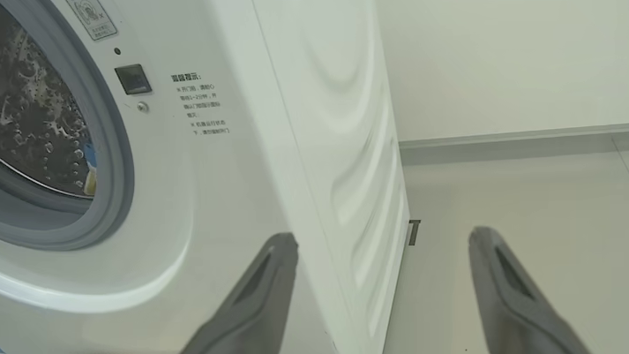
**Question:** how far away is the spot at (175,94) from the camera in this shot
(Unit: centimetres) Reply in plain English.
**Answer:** From where the picture was taken, the spot at (175,94) is about 32.9 centimetres away.

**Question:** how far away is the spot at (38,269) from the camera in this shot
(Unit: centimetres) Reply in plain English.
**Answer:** From where the picture was taken, the spot at (38,269) is about 55.5 centimetres away.

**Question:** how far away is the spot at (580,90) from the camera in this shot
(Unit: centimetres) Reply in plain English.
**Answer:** From where the picture was taken, the spot at (580,90) is about 81.3 centimetres away.

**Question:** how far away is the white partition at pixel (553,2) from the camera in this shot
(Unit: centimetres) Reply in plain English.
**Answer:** From where the picture was taken, the white partition at pixel (553,2) is about 74.5 centimetres away.

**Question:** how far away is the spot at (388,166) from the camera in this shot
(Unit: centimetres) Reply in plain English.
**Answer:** From where the picture was taken, the spot at (388,166) is about 70.1 centimetres away.

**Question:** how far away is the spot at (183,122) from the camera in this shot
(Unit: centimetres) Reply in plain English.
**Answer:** From where the picture was taken, the spot at (183,122) is about 34.1 centimetres away.

